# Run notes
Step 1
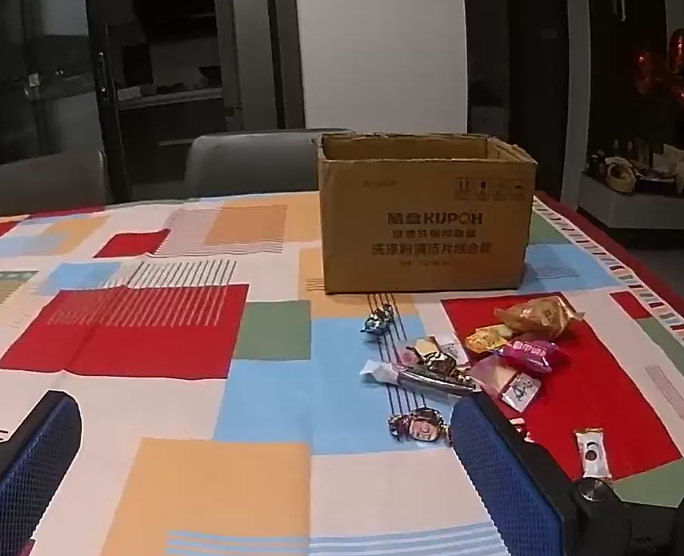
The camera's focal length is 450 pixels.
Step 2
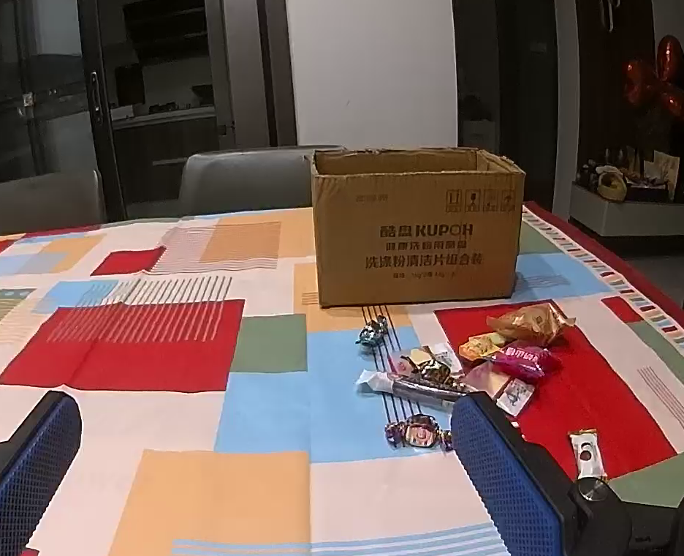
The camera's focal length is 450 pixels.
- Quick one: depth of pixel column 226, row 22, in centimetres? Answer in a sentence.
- I'd estimate 150.3 cm.
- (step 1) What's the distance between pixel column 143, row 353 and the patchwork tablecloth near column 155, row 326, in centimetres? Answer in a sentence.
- I'd say 4.8 cm.
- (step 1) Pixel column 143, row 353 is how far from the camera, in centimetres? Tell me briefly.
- Maybe 39.5 cm.
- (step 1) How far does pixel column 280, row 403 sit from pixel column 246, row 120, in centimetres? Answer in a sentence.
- I get 156.3 cm.
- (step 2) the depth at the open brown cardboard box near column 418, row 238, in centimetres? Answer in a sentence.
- The open brown cardboard box near column 418, row 238 sits about 47.3 cm away.
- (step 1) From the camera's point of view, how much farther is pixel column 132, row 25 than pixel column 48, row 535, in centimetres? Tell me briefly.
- By about 266.2 cm.
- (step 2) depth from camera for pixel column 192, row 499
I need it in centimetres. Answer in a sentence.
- It's about 26.6 cm away.
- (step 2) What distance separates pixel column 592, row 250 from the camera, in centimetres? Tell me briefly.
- Around 63.9 cm.
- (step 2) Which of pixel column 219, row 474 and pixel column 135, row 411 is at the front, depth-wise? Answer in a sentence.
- It looks like pixel column 219, row 474 is nearer.
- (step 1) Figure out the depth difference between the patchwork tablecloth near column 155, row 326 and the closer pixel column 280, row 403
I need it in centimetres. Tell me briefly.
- Roughly 9.3 cm.
